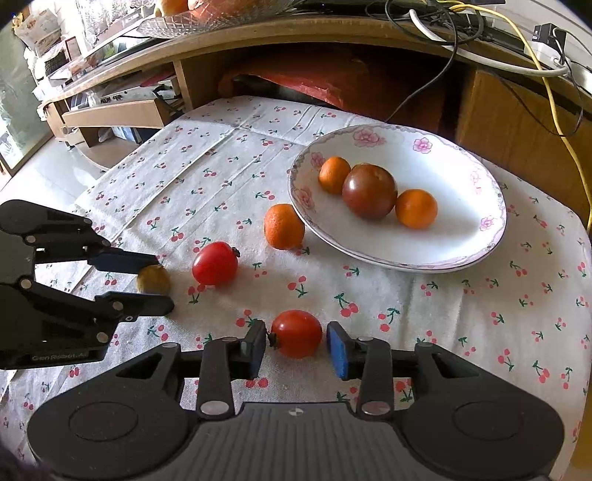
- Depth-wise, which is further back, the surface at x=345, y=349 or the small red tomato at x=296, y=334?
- The small red tomato at x=296, y=334.
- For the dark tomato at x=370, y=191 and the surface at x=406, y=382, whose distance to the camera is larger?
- The dark tomato at x=370, y=191.
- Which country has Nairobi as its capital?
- Nairobi is the capital of Kenya.
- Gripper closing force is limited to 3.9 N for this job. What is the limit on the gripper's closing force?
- 3.9 N
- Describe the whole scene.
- Black robotic grippers reach over a table covered with a white cloth printed with small red cherries. A white plate holds two orange fruits and a dark round one, while other small fruits lie on the cloth or are near the grippers. Behind the table is a curved wooden shelf with cables and assorted items.
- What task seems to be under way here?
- Robotic grippers seem to be picking up small fruits, probably to put them on the plate.
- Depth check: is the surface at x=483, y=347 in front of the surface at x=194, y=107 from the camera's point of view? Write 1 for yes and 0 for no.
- 1
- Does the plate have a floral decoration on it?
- Yes, there are pink flowers printed on the plate.
